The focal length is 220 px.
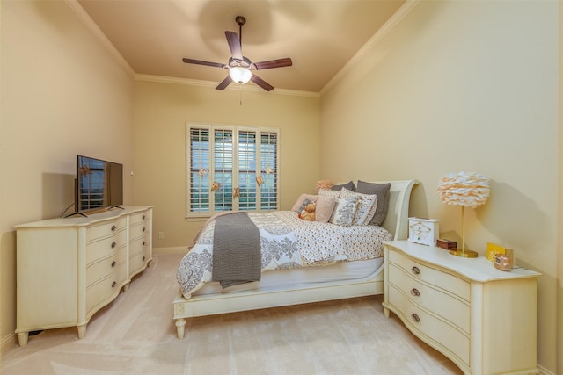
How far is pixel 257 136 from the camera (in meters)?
4.43

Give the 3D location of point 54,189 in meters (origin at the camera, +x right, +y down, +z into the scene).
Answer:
(-2.15, 0.02, 2.11)

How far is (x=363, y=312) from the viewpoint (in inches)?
84.4

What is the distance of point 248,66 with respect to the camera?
2631mm

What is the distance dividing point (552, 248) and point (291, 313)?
6.30 ft

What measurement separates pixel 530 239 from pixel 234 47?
292cm

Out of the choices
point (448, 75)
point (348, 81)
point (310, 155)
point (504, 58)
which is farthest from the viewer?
point (310, 155)

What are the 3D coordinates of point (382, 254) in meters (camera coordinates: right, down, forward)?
(1.01, 0.67, 2.23)

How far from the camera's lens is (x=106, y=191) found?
8.43 ft

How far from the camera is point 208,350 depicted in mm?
1640

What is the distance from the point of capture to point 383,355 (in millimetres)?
1588

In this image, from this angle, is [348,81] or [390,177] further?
[348,81]

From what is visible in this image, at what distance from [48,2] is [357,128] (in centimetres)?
365

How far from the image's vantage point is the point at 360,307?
2223 millimetres

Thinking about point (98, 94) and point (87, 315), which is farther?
point (98, 94)

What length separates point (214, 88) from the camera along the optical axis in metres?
4.19

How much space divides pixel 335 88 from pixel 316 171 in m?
1.65

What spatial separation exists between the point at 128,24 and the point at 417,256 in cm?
393

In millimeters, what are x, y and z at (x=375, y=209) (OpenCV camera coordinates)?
(1033, 242, 2459)

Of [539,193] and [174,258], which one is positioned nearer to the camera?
[539,193]

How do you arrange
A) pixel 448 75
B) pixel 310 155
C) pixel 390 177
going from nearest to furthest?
1. pixel 448 75
2. pixel 390 177
3. pixel 310 155

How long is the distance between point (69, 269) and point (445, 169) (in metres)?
3.26

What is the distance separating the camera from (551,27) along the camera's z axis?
1.36 meters
